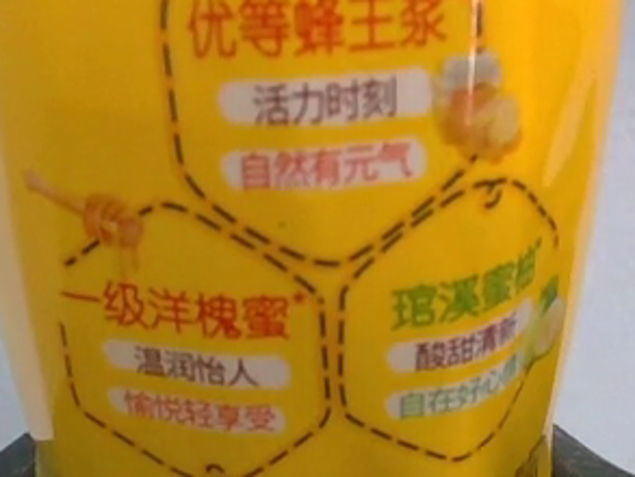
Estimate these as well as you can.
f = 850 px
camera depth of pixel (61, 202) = 78 millimeters.
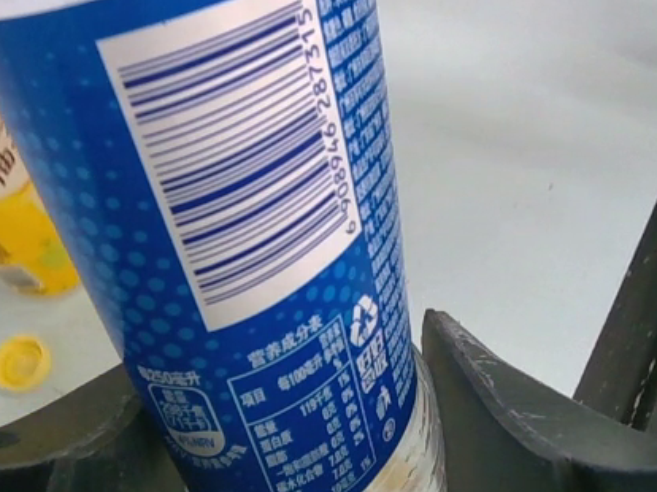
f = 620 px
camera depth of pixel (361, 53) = 78 millimeters.
